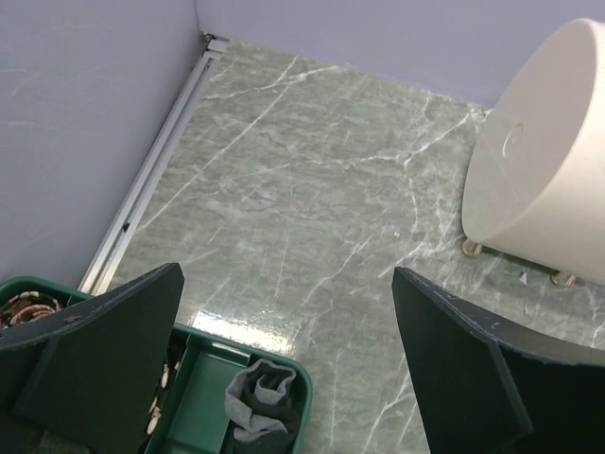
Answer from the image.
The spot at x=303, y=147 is 0.0 cm above the table.
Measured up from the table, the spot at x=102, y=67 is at 12.5 cm.
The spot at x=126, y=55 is 10.6 cm above the table.
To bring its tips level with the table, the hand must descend 29.6 cm.
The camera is 43.9 cm above the table.
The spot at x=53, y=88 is 15.9 cm above the table.
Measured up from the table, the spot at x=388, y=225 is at 0.0 cm.
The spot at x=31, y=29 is 20.7 cm above the table.
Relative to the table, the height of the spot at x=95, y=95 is 11.2 cm.
